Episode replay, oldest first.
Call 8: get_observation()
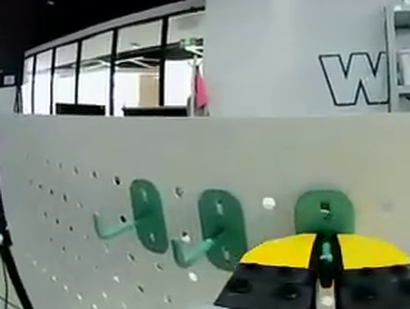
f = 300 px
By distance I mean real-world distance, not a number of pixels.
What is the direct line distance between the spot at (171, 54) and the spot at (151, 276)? 3.82 meters
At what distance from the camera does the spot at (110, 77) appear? 4.34 meters
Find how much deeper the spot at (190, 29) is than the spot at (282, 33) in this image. 1.12 meters
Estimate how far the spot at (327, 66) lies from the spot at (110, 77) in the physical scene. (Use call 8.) 3.22 meters
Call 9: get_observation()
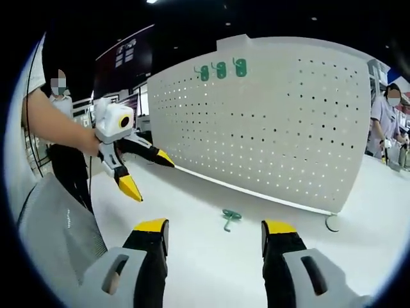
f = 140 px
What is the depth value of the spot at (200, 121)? 0.38 meters
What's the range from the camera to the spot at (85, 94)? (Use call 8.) 4.75 meters
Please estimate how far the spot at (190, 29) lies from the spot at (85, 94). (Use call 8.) 2.26 meters
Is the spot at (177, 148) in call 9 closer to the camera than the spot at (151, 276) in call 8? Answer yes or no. no
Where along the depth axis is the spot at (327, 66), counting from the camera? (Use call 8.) 2.33 meters
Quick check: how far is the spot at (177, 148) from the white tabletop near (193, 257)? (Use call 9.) 0.36 meters
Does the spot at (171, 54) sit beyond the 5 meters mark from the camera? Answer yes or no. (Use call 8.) no
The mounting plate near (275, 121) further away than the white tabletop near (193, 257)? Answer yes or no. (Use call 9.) yes
